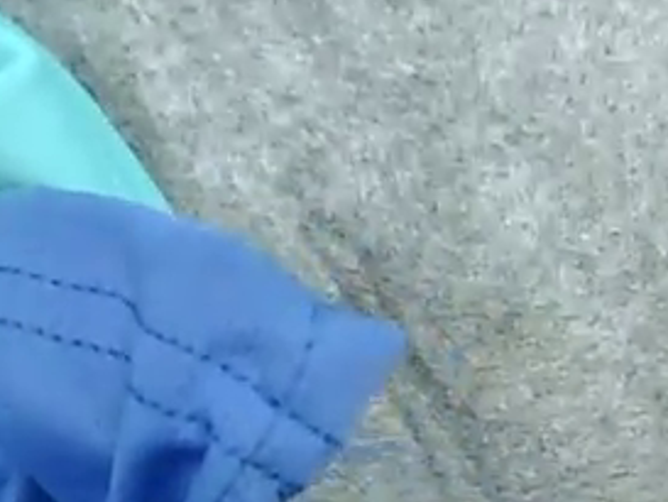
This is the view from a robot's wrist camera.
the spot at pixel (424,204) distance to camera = 0.18 m
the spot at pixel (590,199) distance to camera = 0.18 m
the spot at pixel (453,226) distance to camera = 0.18 m
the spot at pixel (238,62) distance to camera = 0.17 m
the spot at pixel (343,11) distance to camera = 0.17 m
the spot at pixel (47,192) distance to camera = 0.14 m
